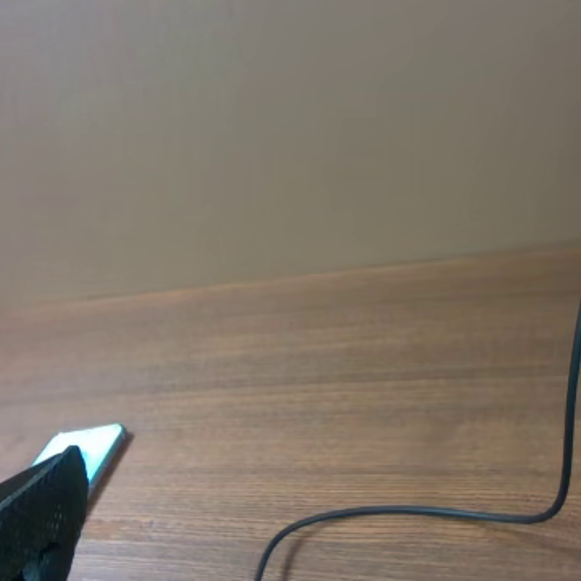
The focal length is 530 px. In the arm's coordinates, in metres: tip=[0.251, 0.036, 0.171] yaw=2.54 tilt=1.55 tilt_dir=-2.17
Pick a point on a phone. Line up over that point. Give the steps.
Phone: pixel (99, 441)
Spot straight below the gripper: below the image
Gap right in the image ~ -0.236 m
Gap up in the image ~ 0.253 m
Image right, in the arm's axes = (cos(yaw), sin(yaw)) = (cos(2.54), sin(2.54)) = (-0.824, 0.566)
Image up, in the arm's axes = (-sin(yaw), cos(yaw)) = (-0.566, -0.824)
Move = gap right * image right + gap up * image up = -0.236 * (-0.824, 0.566) + 0.253 * (-0.566, -0.824) = (0.051, -0.342) m
New position = tip + move = (0.251, 0.036) + (0.051, -0.342) = (0.302, -0.306) m
Length of the move = sqrt(0.051**2 + (-0.342)**2) = 0.346 m
Already lined up (within 0.02 m)? 0.346 >= 0.02, so no
